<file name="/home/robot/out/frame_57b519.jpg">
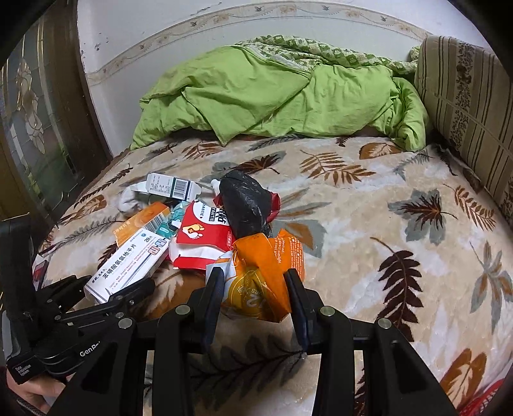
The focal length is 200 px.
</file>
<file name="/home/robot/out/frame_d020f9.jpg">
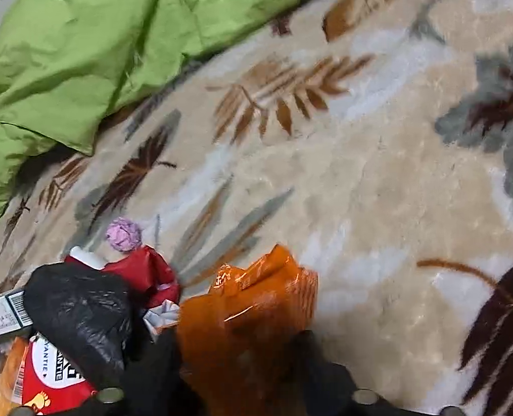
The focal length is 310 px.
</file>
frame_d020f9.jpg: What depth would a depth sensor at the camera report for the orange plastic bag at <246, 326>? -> Looks like 99 mm.
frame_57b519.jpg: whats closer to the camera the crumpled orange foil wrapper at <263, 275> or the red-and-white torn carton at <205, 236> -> The nearer one is the crumpled orange foil wrapper.
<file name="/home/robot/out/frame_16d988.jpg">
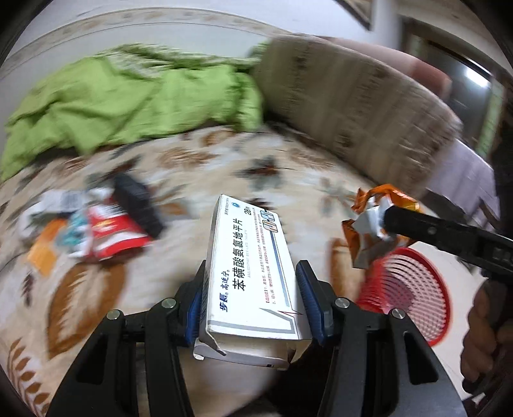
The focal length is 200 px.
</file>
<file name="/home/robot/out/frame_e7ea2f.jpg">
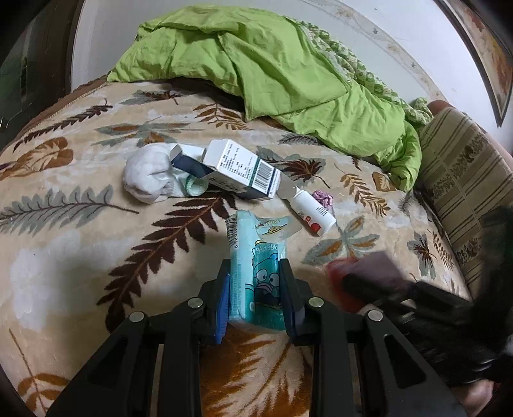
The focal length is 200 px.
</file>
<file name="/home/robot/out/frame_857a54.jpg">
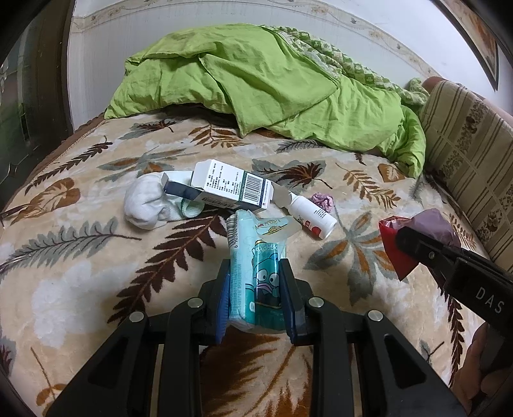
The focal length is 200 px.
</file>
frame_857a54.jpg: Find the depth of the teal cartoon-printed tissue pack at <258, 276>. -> Estimated at 105 mm.
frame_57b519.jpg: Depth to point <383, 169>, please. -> I'd say 339 mm.
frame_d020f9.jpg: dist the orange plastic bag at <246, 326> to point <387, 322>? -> About 62 mm, straight-line.
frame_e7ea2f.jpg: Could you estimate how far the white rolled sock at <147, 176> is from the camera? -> Somewhere near 149 mm.
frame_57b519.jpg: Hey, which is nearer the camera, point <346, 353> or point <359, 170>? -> Looks like point <346, 353>.
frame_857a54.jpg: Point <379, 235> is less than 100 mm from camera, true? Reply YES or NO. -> NO
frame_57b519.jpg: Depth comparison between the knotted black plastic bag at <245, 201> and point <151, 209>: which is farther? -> Point <151, 209> is more distant.
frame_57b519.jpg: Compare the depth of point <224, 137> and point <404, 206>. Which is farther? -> That would be point <224, 137>.
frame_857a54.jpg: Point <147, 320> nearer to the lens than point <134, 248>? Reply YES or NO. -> YES
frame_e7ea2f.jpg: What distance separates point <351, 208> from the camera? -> The camera is 318 mm from point <351, 208>.
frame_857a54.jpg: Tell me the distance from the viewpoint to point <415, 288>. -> About 187 mm from the camera.
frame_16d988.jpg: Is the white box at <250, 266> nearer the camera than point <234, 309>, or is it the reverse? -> That's point <234, 309>.
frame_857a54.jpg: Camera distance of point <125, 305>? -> Roughly 128 mm.
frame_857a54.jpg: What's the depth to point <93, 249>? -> I'd estimate 156 mm.
